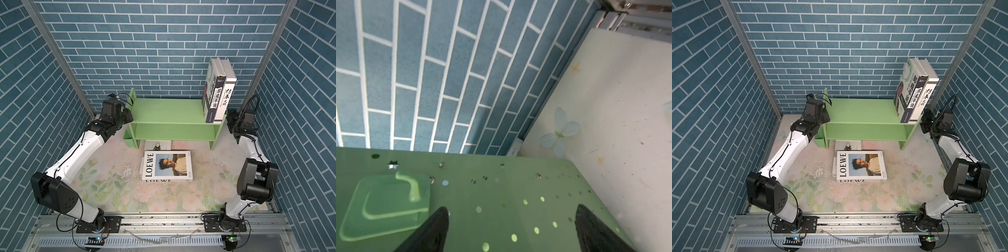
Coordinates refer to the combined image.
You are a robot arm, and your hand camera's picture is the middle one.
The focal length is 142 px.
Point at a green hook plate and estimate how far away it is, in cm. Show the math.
Location: (391, 200)
Opposite edges: (378, 175), (389, 234)
Size in the image = sqrt((389 - 378)^2 + (234 - 175)^2) = 60 px
Real size ≈ 4.8 cm
Depth = focal length * real size / size in the image = 142 * 4.8 / 60 = 11.4 cm
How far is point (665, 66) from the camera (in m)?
0.208
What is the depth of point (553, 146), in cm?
35.7
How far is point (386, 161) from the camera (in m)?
0.138
